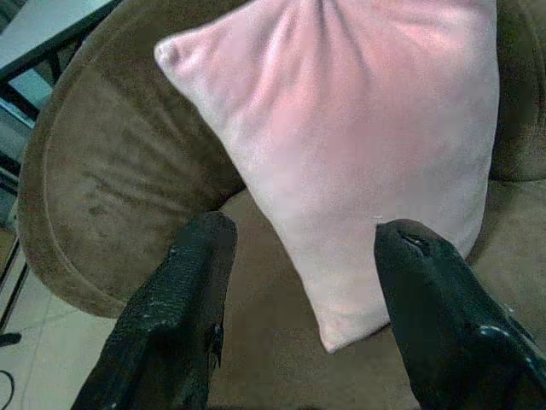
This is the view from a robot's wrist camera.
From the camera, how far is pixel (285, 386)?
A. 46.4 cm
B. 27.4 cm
A
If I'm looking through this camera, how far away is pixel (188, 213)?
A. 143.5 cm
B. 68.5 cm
B
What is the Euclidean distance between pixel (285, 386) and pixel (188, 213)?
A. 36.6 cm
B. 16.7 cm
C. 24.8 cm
A
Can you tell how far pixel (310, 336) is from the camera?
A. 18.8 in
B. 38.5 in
A
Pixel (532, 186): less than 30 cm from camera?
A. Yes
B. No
B
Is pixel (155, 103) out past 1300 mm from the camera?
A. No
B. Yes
A
